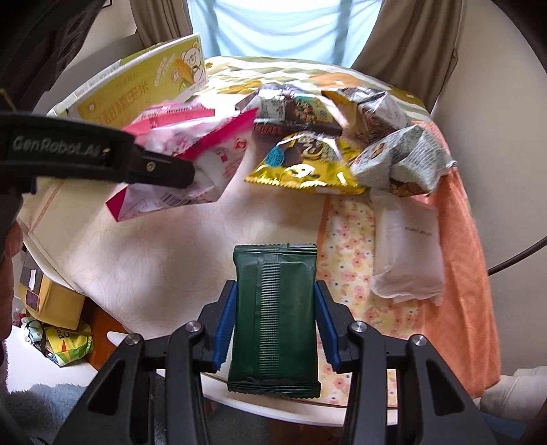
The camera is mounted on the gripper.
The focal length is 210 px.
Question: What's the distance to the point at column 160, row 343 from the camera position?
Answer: approx. 6.8 cm

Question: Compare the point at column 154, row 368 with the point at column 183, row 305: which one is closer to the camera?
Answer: the point at column 154, row 368

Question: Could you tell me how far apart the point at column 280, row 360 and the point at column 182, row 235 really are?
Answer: approx. 14.0 cm

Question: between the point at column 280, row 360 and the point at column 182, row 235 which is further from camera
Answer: the point at column 182, row 235

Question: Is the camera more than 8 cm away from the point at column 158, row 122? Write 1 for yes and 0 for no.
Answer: 1

